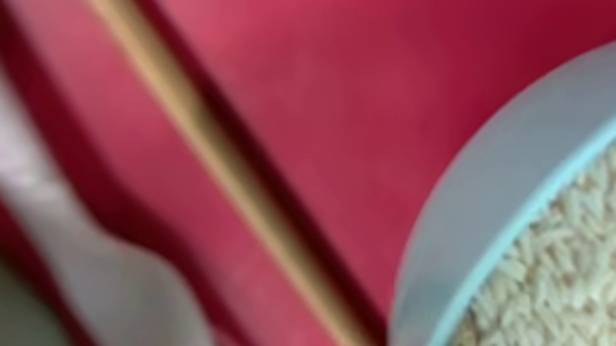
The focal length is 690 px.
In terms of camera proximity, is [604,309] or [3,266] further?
[3,266]

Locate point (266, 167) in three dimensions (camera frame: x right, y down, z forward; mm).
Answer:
(-8, -1, 143)

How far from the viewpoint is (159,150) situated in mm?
147

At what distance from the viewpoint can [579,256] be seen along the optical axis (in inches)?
4.84

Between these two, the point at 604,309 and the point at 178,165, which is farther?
the point at 178,165

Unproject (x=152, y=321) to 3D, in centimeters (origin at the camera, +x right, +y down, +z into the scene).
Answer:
(-3.3, 3.2, 15.6)

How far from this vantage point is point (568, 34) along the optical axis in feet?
0.40

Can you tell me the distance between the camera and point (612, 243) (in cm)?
12.2

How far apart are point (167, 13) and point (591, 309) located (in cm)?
9.9

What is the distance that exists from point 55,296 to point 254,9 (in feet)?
0.26

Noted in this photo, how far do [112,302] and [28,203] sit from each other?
0.03 metres

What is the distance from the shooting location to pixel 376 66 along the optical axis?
0.13m

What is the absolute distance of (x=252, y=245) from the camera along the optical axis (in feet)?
0.49

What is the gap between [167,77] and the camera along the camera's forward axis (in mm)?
138

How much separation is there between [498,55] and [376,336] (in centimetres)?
6.6

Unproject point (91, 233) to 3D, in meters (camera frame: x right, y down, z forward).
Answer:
(-0.045, 0.012, 0.152)

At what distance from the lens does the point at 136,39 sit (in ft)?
0.45

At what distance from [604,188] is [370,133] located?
0.05 meters

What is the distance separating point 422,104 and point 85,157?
0.07 metres

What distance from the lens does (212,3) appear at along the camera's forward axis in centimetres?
13.4
